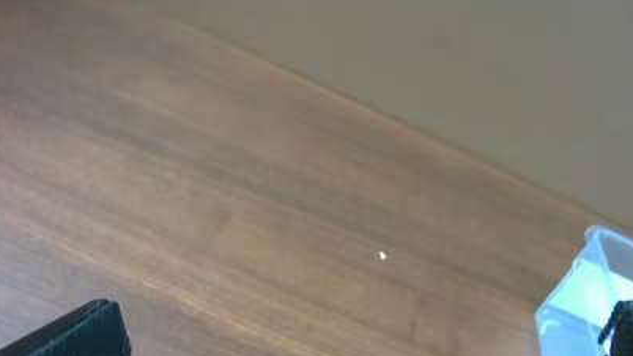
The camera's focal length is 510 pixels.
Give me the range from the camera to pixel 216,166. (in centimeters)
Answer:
45.1
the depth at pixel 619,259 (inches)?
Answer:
16.1
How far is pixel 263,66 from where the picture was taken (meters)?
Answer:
0.626
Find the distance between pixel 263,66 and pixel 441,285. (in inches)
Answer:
13.5
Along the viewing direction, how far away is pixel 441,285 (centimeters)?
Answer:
43.2
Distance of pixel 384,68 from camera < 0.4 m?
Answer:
No.
